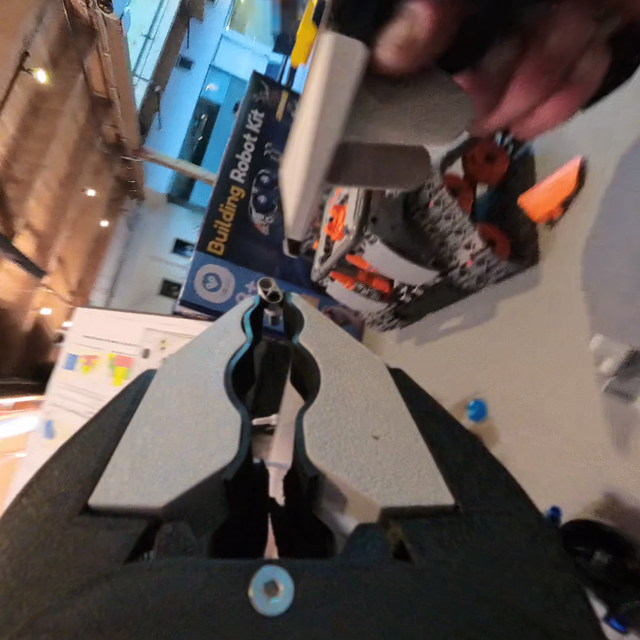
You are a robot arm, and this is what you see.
In this picture, how far from the camera is the spot at pixel (616, 446)? Give it in centimeters.
Answer: Approximately 18.9 centimeters.
I need to know: is the spot at pixel (43, 178) over 200 centimeters from the camera? Yes or no?
Answer: yes
How far apart are the spot at pixel (563, 294) and the spot at pixel (572, 219) in real space, point to point? Give it in centimeters.
Answer: They're about 5.0 centimeters apart.
From this vantage point, how far off is the spot at pixel (33, 273)? Give it in centimeters.
Answer: 415.3 centimeters or so.
Which of the spot at pixel (303, 358) and the spot at pixel (572, 219) is the camera farther from?
Answer: That would be the spot at pixel (572, 219).
Which has the larger distance to the camera, the spot at pixel (563, 294) or the spot at pixel (19, 396)?
Answer: That's the spot at pixel (19, 396).
What distance is there between the spot at pixel (303, 358) and the spot at pixel (33, 273)? Give it in centimeters.
Answer: Just about 543.6 centimeters.
Could you work out the distance between the spot at pixel (19, 396) and the spot at pixel (43, 178)? Give it in centimeters.
Answer: roughly 288.0 centimeters
